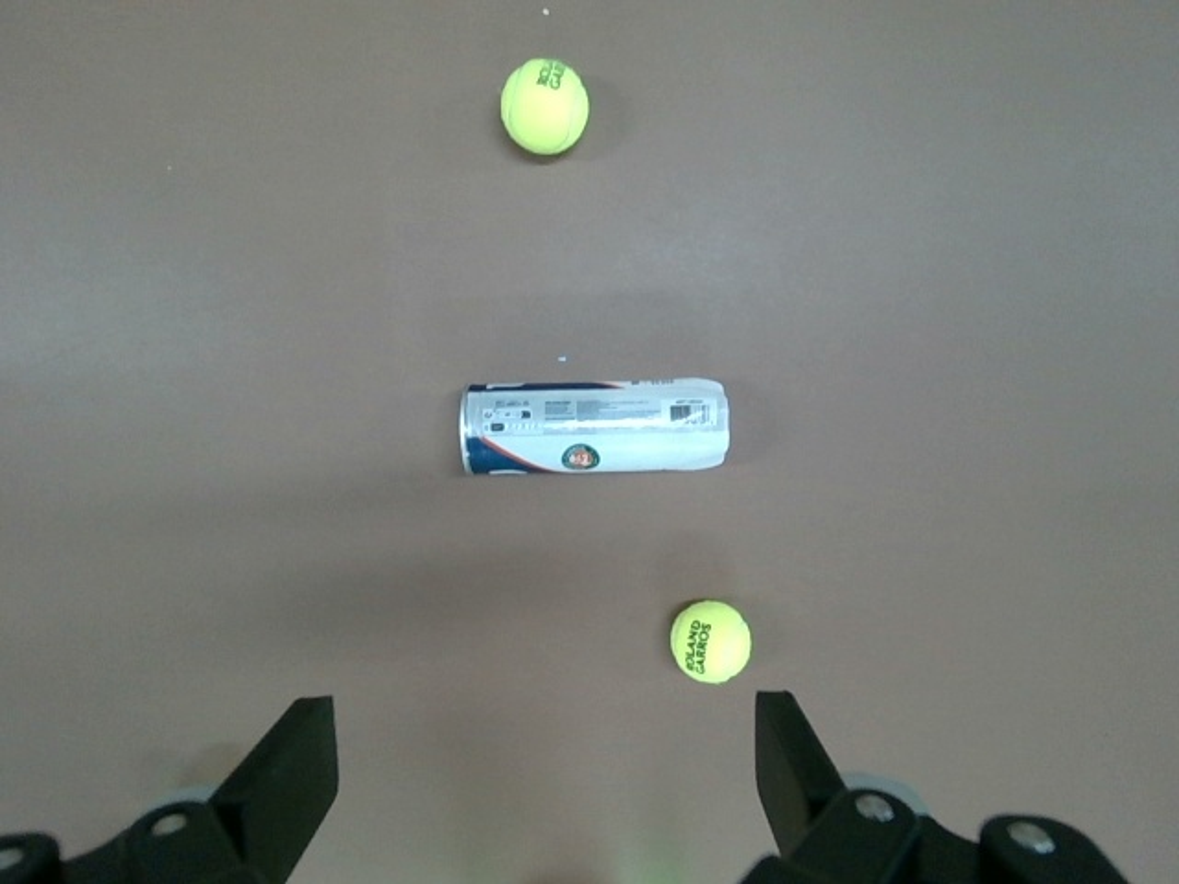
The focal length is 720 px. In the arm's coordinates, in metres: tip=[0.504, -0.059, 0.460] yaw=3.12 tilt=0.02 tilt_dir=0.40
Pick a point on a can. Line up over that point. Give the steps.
Can: at (595, 424)
Spot straight below the gripper: (583, 458)
Error right in the picture ≈ 0.010 m
Error up in the picture ≈ 0.027 m
Picture right, in the arm's axes = (cos(yaw), sin(yaw)) = (cos(3.12), sin(3.12)) = (-1.000, 0.022)
Picture up, in the arm's axes = (-sin(yaw), cos(yaw)) = (-0.022, -1.000)
Move = error right × picture right + error up × picture up = 0.010 × (-1.000, 0.022) + 0.027 × (-0.022, -1.000) = (-0.011, -0.027) m
Goal = tip + move = (0.504, -0.059) + (-0.011, -0.027) = (0.493, -0.086) m
Distance to move = √((-0.011)² + (-0.027)²) = 0.029 m
Lined up already (within 0.02 m)? 0.029 ≥ 0.02, so no
